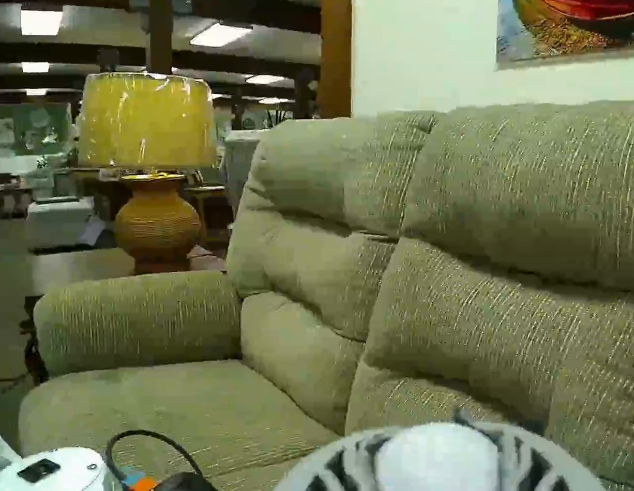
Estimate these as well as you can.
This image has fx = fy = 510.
What depth does the camera see the spot at (14, 165) at?
About 5.76 meters
The spot at (564, 293) vs the spot at (171, 138), which is nearer the lens?
The spot at (564, 293)
Estimate the camera's range to the spot at (5, 123).
About 5.71 meters
How far are the spot at (171, 138) and the spot at (564, 293) from each other?
About 1.26 meters
